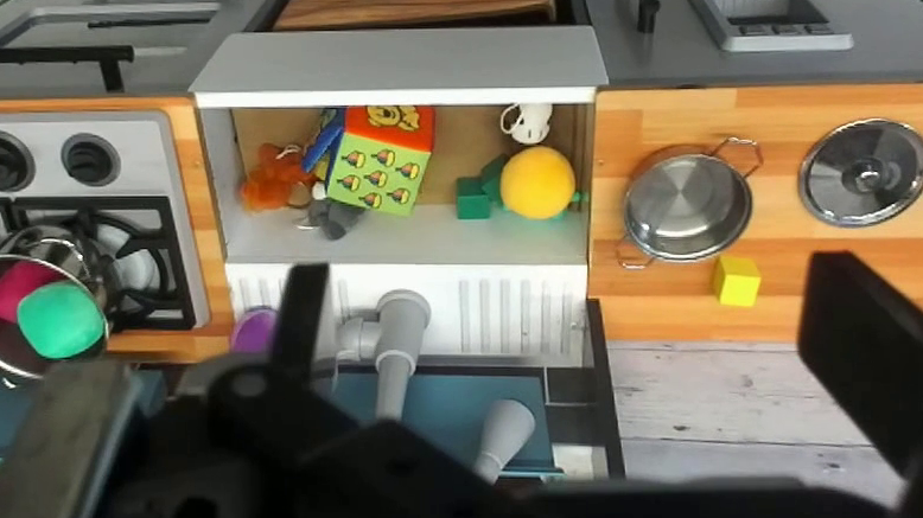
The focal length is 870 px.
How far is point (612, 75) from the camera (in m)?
0.762
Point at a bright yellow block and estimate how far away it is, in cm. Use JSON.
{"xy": [737, 274], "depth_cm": 75.5}
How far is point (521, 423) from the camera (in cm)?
73.4
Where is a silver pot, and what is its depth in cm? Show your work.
Location: (689, 191)
Opposite edges: (624, 211), (751, 194)
Span in pixels = sqrt((751 - 624)^2 + (211 - 194)^2) = 128 px
True span ≈ 10.4 cm
Distance = focal length * true span / span in pixels = 870 * 10.4 / 128 = 70.7 cm
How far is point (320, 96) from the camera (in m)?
0.761
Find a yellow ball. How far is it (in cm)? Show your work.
Location: (536, 185)
Opposite edges: (504, 166), (571, 199)
Span in pixels = sqrt((571 - 504)^2 + (199 - 166)^2) = 75 px
True span ≈ 6.8 cm
Distance = focal length * true span / span in pixels = 870 * 6.8 / 75 = 78.9 cm
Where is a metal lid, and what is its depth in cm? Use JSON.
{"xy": [864, 176], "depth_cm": 72.7}
